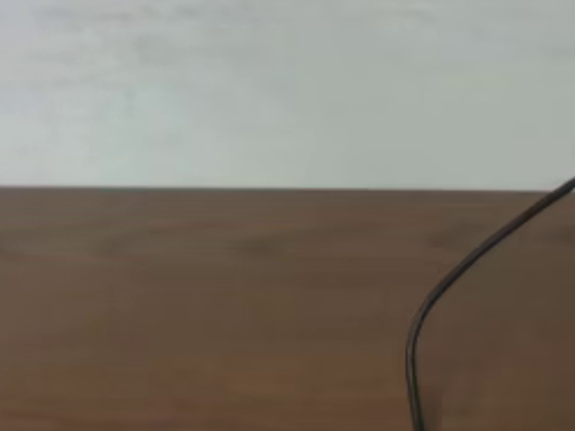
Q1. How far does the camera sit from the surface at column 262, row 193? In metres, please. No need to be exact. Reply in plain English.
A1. Looking through the camera, the surface at column 262, row 193 is about 0.62 m away.

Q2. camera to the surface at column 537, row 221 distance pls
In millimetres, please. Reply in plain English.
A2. From where the picture was taken, the surface at column 537, row 221 is about 533 mm away.

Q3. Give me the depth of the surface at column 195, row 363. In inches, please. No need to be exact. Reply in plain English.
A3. From the viewpoint of this photo, the surface at column 195, row 363 is 16 in away.

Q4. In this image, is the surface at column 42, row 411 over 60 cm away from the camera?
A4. Nope

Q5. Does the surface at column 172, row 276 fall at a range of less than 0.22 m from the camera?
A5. Nope

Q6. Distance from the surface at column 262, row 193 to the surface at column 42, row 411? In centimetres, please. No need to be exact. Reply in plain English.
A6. distance from the surface at column 42, row 411 to the surface at column 262, row 193 is roughly 27 cm

